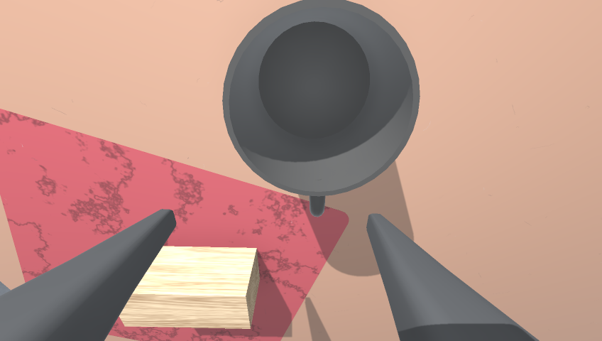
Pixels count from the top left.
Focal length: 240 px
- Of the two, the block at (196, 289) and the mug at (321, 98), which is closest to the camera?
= mug
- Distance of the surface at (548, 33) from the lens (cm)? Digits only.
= 17.3
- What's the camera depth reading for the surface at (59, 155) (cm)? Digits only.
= 22.3
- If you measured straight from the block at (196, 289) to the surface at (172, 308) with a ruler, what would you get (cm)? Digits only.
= 3.3
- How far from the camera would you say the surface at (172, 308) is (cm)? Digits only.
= 23.3
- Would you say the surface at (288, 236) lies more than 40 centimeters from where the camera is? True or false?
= false
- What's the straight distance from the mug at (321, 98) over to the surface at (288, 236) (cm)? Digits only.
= 15.3
